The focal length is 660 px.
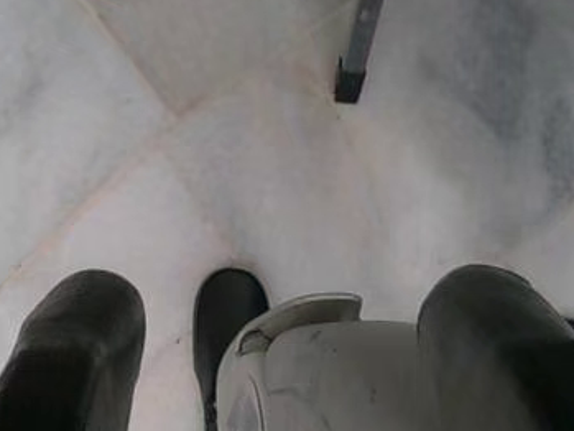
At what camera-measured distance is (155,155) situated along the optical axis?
1.946 feet

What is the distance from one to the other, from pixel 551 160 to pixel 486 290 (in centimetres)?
59.7

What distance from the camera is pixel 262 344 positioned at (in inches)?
12.05

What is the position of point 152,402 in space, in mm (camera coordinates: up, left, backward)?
(-169, 122, -581)

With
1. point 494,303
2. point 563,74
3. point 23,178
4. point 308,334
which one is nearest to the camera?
point 494,303

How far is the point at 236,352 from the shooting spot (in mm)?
335

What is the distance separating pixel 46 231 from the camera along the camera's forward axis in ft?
1.89

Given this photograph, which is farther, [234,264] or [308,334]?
[234,264]

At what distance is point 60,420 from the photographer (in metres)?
0.07

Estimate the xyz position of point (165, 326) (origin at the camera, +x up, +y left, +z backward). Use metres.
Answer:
(-0.101, 0.110, -0.587)

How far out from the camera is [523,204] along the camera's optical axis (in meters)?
0.64

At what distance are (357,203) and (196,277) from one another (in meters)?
0.16

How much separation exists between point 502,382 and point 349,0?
0.59 meters

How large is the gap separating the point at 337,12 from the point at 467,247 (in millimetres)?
246

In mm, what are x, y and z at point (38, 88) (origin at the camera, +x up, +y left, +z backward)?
(112, 220, -582)

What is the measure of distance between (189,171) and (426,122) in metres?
0.22

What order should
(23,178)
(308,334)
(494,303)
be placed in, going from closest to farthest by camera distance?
(494,303) < (308,334) < (23,178)

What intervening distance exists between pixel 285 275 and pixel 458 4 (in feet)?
0.97

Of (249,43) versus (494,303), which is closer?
(494,303)

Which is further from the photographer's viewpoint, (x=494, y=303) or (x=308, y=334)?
(x=308, y=334)

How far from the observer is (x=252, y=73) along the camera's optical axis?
609 mm

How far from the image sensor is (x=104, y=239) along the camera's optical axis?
22.98 inches

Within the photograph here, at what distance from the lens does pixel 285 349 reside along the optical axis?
0.852ft
